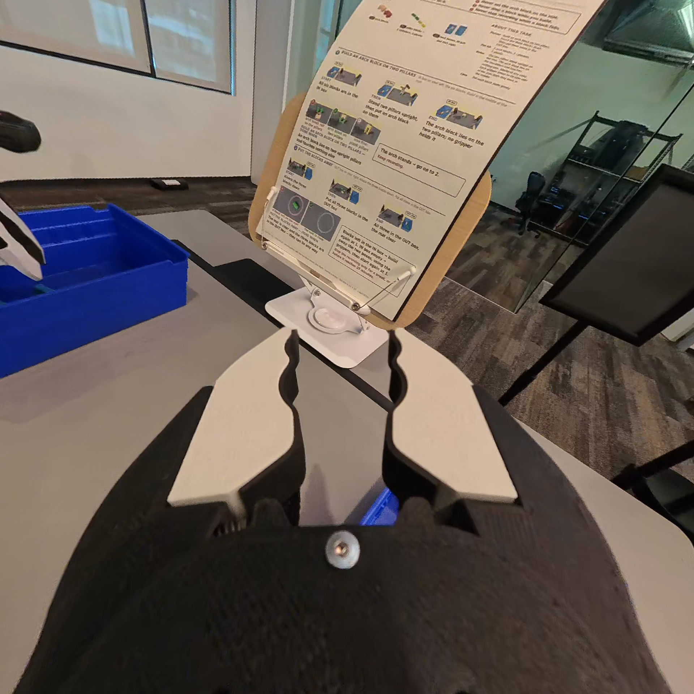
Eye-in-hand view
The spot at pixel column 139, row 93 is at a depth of 225.2 centimeters.
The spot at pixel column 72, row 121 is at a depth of 205.6 centimeters.
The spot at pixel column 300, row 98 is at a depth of 42.7 centimeters.
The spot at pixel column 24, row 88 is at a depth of 182.2 centimeters.
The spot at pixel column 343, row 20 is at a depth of 329.0 centimeters.
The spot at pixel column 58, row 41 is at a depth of 186.3 centimeters.
